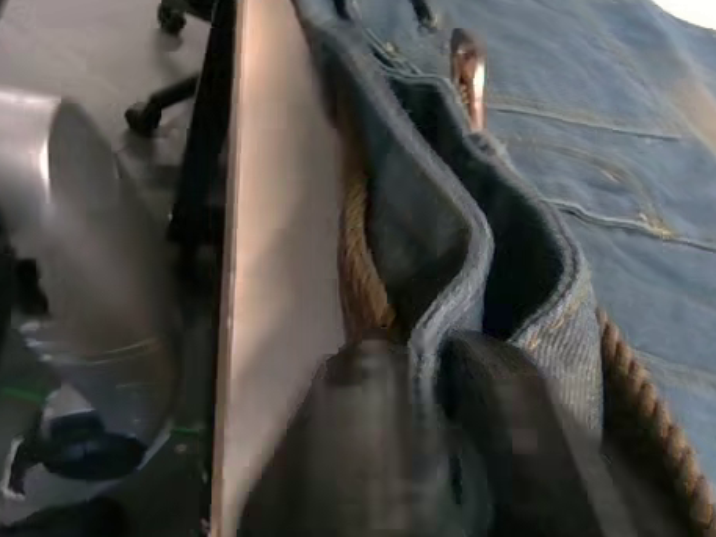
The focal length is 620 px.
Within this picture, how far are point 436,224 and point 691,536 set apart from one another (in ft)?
0.228

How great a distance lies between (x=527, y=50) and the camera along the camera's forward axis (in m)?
0.309

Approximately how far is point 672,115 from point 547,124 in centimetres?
9.3

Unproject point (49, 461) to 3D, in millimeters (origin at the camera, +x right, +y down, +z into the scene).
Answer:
(-328, 205, 651)

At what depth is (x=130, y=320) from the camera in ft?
1.422

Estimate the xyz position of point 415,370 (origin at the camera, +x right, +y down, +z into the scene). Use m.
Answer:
(0.008, 0.013, 0.079)

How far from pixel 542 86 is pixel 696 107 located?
4.25 inches

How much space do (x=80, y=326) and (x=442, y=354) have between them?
0.406 metres

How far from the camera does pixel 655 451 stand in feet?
0.296

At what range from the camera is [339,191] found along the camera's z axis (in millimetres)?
153

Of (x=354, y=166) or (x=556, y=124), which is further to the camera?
(x=556, y=124)

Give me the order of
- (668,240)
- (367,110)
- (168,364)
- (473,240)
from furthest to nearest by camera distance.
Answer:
(168,364)
(668,240)
(367,110)
(473,240)

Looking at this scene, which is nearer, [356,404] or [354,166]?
[356,404]

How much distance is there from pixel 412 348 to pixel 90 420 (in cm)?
63.0

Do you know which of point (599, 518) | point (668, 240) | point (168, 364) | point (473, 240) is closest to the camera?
point (599, 518)

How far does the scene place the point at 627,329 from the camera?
0.207m

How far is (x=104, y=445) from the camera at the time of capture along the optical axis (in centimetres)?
63.9

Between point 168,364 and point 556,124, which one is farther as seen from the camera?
point 168,364

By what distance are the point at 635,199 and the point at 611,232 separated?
0.097 feet

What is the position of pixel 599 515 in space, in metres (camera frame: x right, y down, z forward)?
(0.025, 0.026, 0.061)

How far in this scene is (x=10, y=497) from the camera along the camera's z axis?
65.7 cm

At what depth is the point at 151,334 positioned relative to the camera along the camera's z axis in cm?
47.4

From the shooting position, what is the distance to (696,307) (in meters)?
0.225
